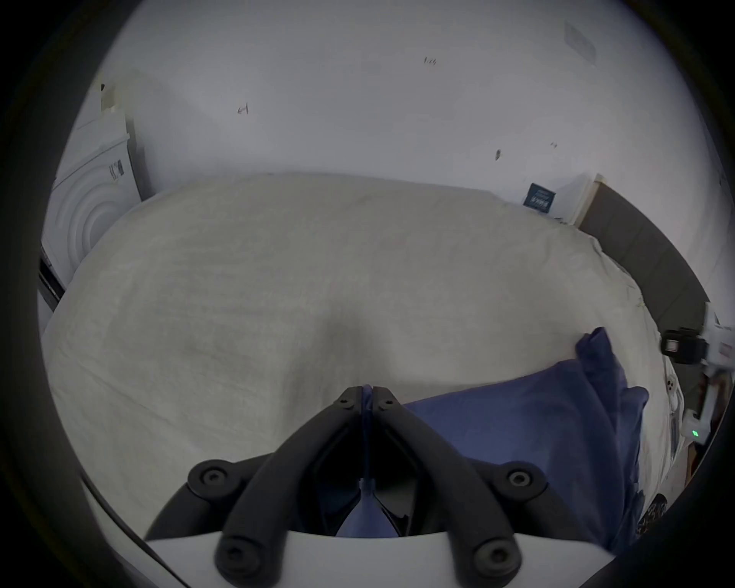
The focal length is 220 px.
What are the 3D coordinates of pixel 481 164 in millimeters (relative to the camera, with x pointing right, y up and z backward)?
(449, 516, -686)

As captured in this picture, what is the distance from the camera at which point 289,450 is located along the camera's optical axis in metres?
0.056

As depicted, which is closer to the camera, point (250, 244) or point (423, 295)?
point (423, 295)

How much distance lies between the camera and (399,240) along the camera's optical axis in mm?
387

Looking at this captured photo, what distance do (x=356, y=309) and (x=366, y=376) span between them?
0.287 ft

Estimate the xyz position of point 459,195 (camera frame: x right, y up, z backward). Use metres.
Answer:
(0.310, 0.337, -0.645)

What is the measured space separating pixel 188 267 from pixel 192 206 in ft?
1.035

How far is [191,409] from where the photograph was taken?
0.157m

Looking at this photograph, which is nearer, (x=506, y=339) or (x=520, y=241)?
(x=506, y=339)

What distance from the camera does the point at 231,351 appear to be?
21.0 cm

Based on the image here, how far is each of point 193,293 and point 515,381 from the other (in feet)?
1.488

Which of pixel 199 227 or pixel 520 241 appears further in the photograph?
pixel 520 241

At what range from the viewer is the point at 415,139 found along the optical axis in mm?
640

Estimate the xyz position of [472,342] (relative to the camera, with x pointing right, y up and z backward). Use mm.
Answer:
(133, -61, -251)

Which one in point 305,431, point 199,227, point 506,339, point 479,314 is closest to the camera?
point 305,431

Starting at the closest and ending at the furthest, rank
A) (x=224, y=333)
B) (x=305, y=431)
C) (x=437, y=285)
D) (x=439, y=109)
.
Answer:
(x=305, y=431) < (x=224, y=333) < (x=437, y=285) < (x=439, y=109)

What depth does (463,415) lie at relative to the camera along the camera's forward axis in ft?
0.608

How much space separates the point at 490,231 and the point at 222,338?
1.943ft

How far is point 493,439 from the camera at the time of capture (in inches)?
6.64

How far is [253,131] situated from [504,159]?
982 mm

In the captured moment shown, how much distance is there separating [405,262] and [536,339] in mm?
244

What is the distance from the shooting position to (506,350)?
247 millimetres

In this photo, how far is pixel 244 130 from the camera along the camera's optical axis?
1.883 ft
